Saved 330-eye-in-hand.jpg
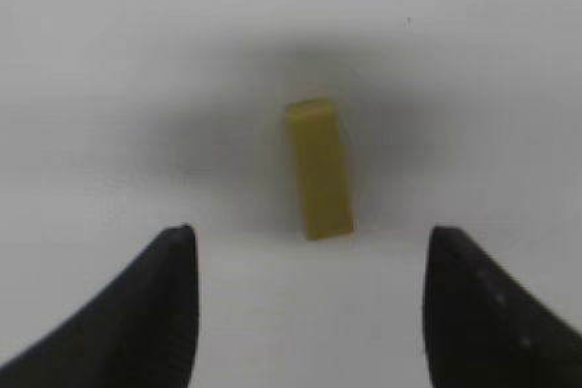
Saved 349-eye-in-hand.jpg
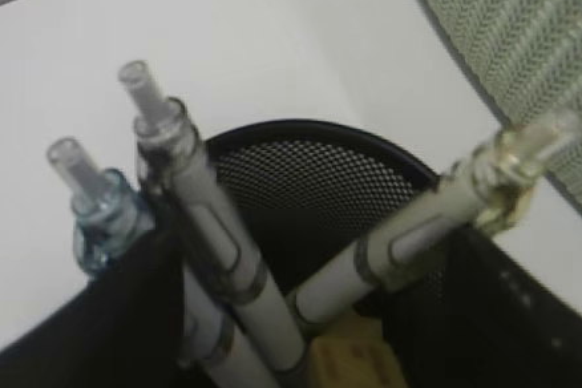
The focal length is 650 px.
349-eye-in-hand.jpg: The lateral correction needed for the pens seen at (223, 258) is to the left.
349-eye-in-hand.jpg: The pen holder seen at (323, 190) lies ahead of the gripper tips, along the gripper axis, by 4.3 centimeters.
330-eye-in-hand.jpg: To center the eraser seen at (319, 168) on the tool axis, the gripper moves 0.3 centimeters to the right and 0.2 centimeters up.
